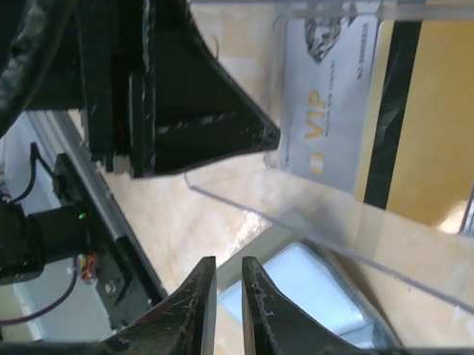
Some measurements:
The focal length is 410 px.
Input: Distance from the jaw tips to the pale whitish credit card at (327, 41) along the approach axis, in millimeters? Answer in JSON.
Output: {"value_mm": 125}
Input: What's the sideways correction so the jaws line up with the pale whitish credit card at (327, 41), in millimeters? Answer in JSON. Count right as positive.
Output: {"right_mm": 50}
